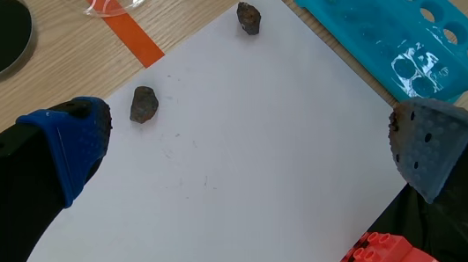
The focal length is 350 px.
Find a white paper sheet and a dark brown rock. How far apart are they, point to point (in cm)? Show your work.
White paper sheet: at (219, 208), depth ~ 25.7 cm
Dark brown rock: at (144, 103), depth ~ 25.4 cm
Offset in the image plane ~ 9.6 cm
Depth offset = 25.7 - 25.4 = 0.3 cm
Straight-line distance = sqrt(offset in the image plane**2 + depth offset**2) = sqrt(9.6**2 + 0.3**2) = 9.6 cm
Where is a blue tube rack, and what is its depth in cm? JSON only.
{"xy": [434, 32], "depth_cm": 23.6}
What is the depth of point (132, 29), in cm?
29.2
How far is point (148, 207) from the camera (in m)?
0.251
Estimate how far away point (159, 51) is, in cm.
28.9
